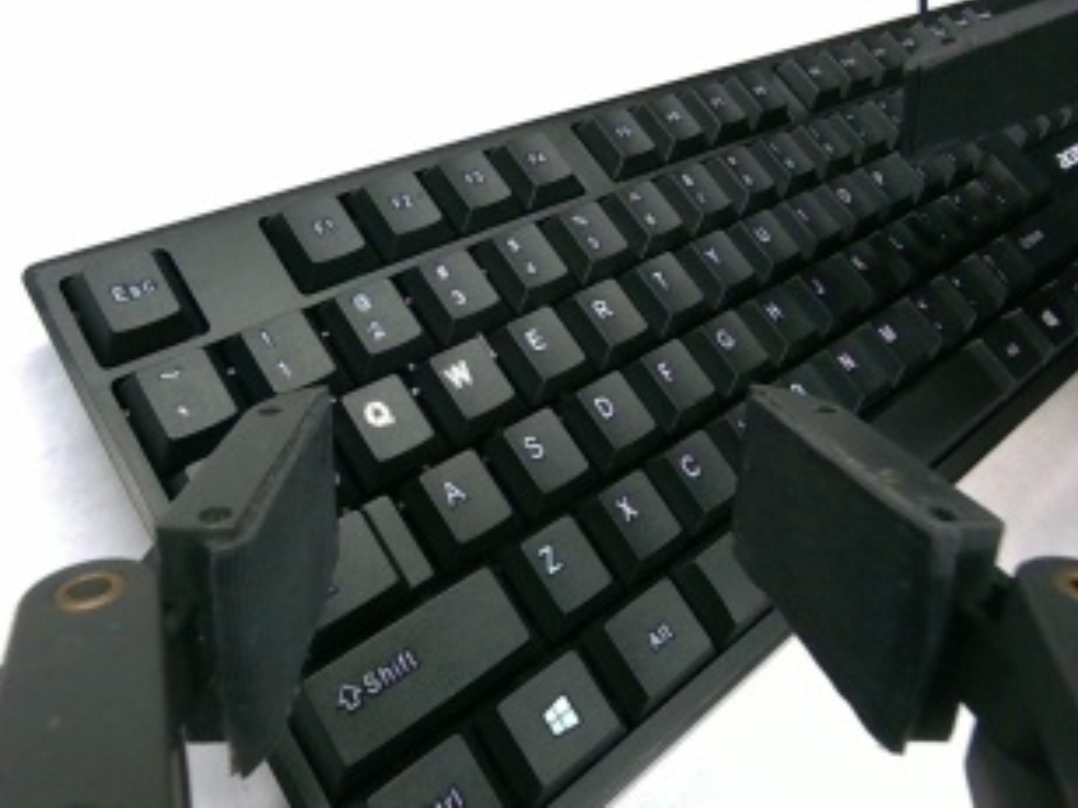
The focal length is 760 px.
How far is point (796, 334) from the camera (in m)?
0.177
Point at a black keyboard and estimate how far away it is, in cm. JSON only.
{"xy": [540, 288], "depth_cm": 16.1}
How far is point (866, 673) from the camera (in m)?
0.073
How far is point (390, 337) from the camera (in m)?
0.143
